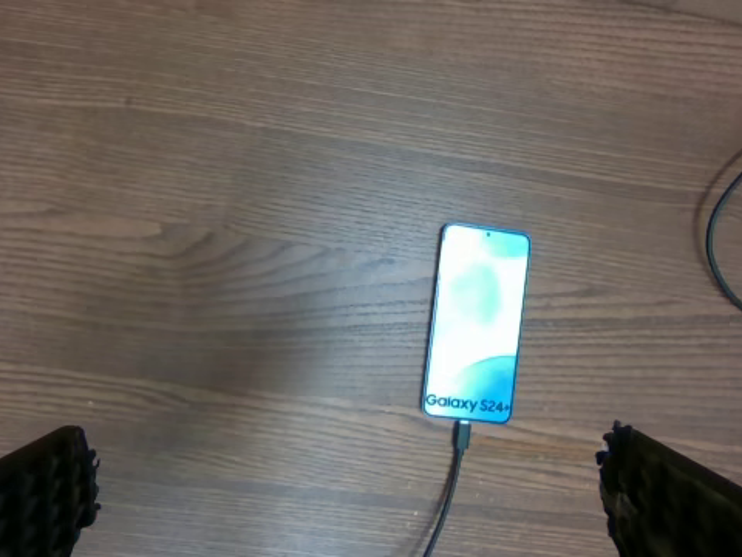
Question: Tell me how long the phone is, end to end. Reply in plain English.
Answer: Judging from the image, the phone is about 15.6 cm long.

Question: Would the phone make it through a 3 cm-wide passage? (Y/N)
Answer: N.

